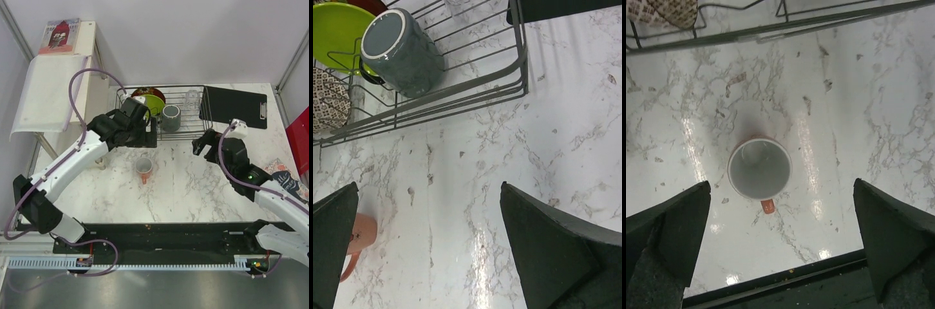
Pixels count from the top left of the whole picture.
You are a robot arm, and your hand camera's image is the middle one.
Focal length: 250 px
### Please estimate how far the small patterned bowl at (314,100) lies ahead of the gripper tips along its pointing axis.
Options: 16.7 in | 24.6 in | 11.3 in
11.3 in

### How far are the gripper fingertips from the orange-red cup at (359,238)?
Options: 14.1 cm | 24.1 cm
24.1 cm

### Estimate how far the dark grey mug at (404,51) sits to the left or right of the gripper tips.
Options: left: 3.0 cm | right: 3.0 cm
left: 3.0 cm

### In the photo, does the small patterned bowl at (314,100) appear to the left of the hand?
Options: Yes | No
Yes

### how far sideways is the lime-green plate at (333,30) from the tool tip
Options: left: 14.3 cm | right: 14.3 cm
left: 14.3 cm

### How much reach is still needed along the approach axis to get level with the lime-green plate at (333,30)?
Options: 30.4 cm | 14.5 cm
30.4 cm

